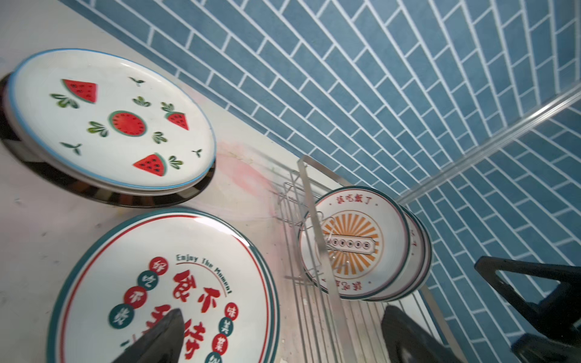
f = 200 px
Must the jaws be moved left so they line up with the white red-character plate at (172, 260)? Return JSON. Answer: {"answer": true}
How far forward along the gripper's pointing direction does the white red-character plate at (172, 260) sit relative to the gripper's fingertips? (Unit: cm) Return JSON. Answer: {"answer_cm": 11.5}
